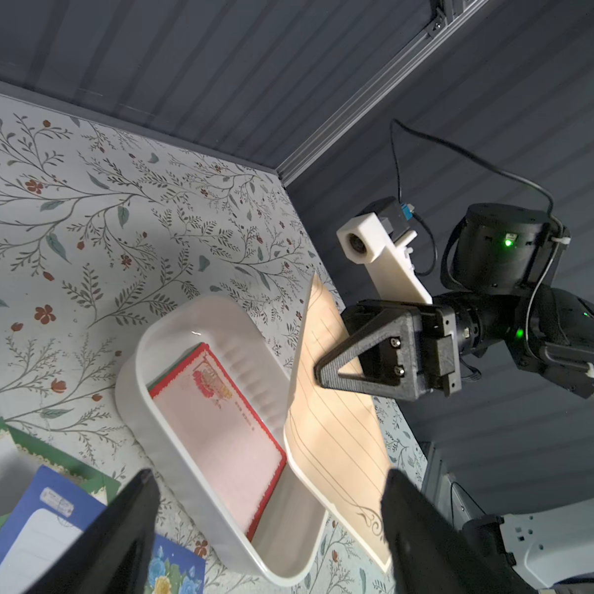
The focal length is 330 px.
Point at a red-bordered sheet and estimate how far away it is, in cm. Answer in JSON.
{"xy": [220, 436], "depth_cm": 35.8}
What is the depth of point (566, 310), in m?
0.28
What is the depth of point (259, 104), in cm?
62.6
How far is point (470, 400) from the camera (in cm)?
73.9
